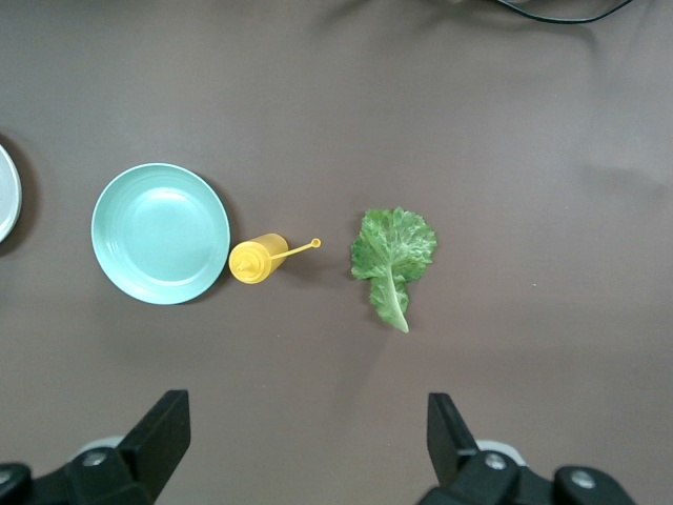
For alignment with the yellow squeeze bottle, how should the TCP move across and up or down in its own frame (centimeters)? Roughly is fine. Say it as you would aloud.

Left by seven centimetres and up by two centimetres

How far must the jaws travel forward to reach the level of the ruffled green lettuce leaf (centimeters)? Roughly is fine. Say it as you would aloud.

Forty-one centimetres

How far to go forward till I'm level with the yellow squeeze bottle (centimeters)? Roughly is fine. Say it as you would aloud.

Twenty-eight centimetres

How far does the ruffled green lettuce leaf sit to either side of the jaws (centimeters)? Roughly is fine. Say it as you would aloud.

Right by nine centimetres

